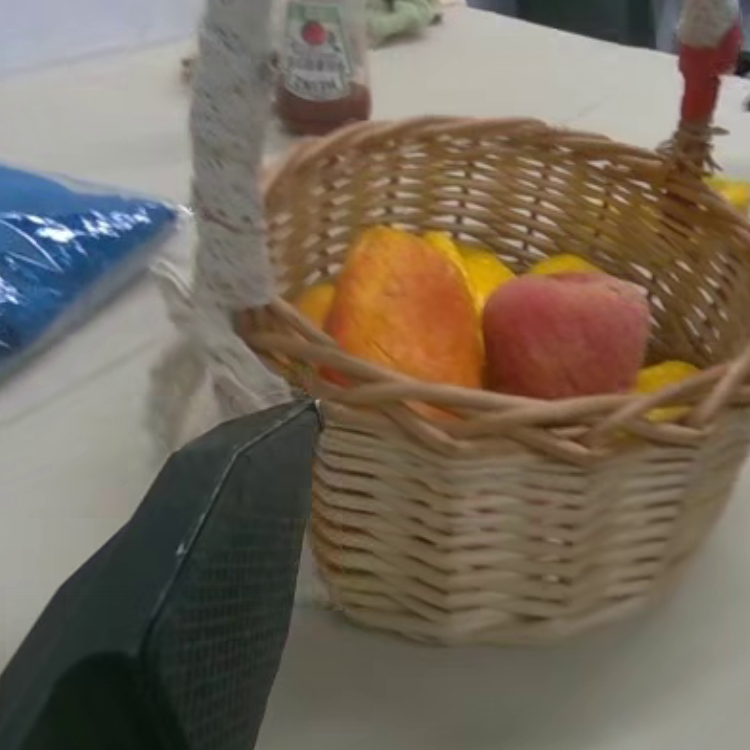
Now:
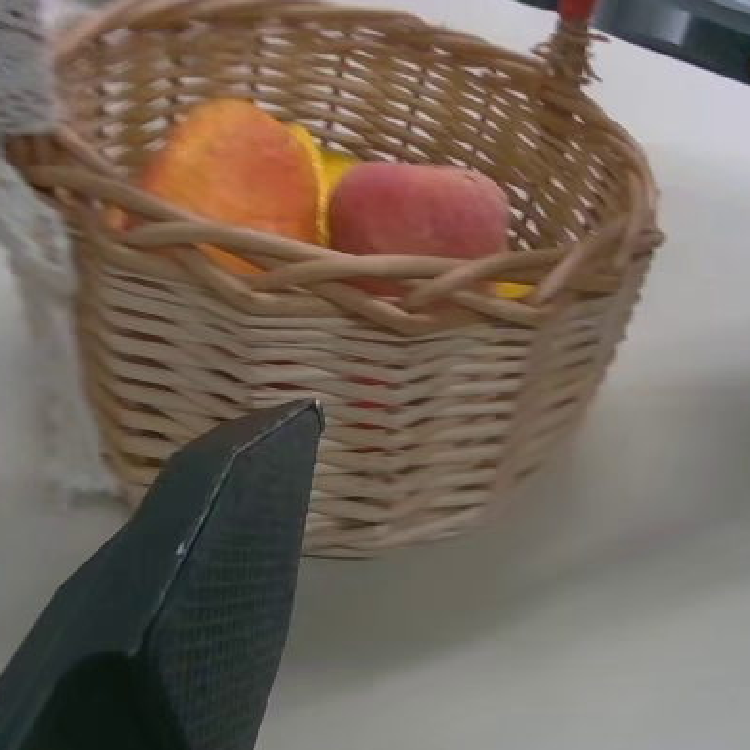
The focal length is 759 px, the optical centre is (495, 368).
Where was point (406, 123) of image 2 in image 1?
[531, 213]
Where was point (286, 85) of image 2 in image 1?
[420, 189]
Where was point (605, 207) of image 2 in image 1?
[733, 289]
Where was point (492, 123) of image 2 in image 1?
[615, 209]
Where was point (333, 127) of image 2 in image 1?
[463, 220]
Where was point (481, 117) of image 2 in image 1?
[603, 204]
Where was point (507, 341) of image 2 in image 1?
[672, 458]
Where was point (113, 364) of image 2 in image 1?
[325, 494]
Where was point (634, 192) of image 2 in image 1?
out of view
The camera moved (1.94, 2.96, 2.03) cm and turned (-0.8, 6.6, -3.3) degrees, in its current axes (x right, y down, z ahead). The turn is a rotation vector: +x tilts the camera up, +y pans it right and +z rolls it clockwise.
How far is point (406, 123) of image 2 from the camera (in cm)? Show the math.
Match in image 1: (531, 213)
Lens distortion: small
Without the rotation = (531, 213) rotated by (0.8, -6.6, 3.3) degrees = (453, 202)
Disparity in y = 202 − 123 = 79 px
Pixels from centre = 202 − 368 = -166 px
Depth = (focal length × move down − pixels from centre × move ahead) / disparity = (759 × 2.96 − (-166) × 2.03) / 79 = (2246.64 − (-336.98)) / 79 = 2583.62 / 79 = 32.7 cm
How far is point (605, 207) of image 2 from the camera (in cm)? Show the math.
Match in image 1: (733, 289)
Lens distortion: small
Without the rotation = (733, 289) rotated by (0.8, -6.6, 3.3) degrees = (645, 292)
Disparity in y = 292 − 207 = 85 px
Pixels from centre = 292 − 368 = -76 px
Depth = (focal length × move down − pixels from centre × move ahead) / disparity = (759 × 2.96 − (-76) × 2.03) / 85 = (2246.64 − (-154.28)) / 85 = 2400.92 / 85 = 28.2 cm
